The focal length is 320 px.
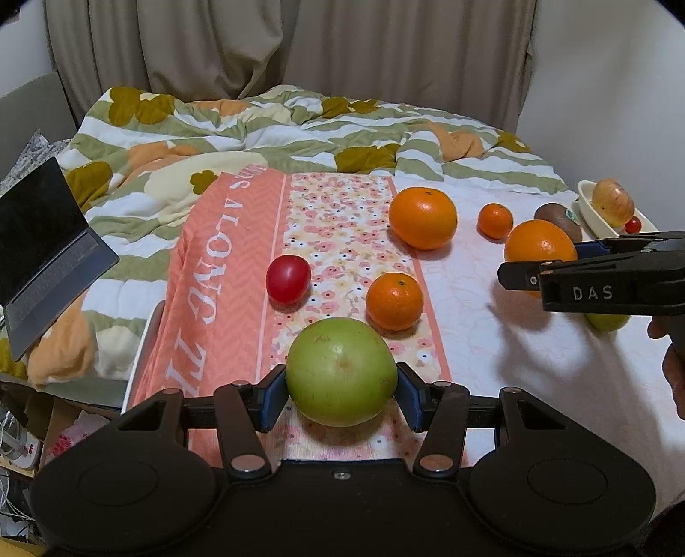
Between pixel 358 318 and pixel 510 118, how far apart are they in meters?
1.523

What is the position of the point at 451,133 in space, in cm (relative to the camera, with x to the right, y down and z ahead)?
(35.6, -54.1, 90.2)

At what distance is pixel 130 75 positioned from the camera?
2.852 ft

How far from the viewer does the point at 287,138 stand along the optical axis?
0.764m

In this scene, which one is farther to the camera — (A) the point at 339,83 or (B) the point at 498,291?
(A) the point at 339,83

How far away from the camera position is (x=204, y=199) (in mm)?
273

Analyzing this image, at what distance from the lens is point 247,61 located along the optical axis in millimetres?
941

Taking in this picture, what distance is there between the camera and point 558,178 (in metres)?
0.812

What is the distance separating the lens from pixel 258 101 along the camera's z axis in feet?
3.214

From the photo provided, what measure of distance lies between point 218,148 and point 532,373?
2.799 feet

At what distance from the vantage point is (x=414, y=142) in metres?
0.750

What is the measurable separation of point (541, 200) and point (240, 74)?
4.024 feet

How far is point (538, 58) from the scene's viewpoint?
0.890 meters

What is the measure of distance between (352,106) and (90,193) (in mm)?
947

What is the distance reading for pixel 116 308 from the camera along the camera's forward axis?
0.424 metres

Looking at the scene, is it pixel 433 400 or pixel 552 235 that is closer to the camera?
pixel 433 400

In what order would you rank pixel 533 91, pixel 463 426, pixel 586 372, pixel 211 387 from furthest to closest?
pixel 533 91
pixel 586 372
pixel 211 387
pixel 463 426

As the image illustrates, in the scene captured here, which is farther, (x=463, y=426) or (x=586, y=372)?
(x=586, y=372)

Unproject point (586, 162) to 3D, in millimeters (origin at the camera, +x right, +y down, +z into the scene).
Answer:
(892, -502, 831)

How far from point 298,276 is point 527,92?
1.524 meters

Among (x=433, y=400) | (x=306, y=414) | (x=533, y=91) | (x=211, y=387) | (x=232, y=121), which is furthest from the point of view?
(x=533, y=91)

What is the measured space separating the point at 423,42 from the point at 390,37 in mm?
148

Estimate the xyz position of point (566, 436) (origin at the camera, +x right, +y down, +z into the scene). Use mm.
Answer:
(57, 35, 61)
